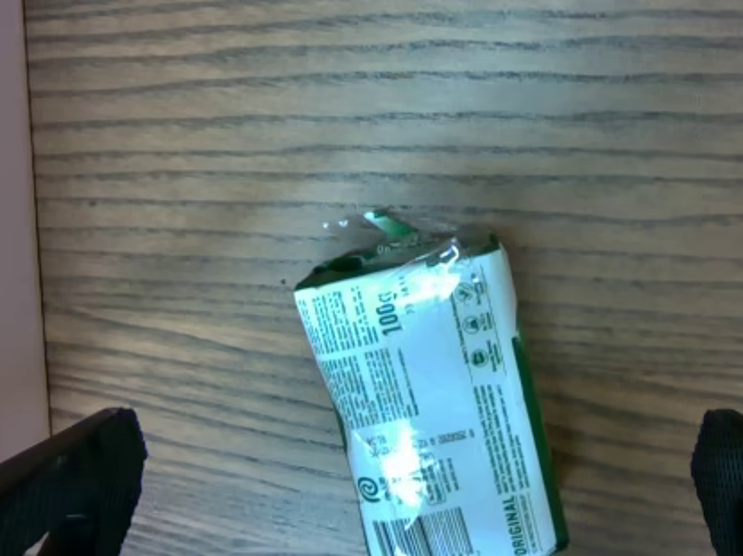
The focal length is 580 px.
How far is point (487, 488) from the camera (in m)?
0.15
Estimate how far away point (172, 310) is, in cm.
18.6
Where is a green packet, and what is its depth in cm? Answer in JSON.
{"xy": [405, 304], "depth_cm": 14.8}
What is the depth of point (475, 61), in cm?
16.9
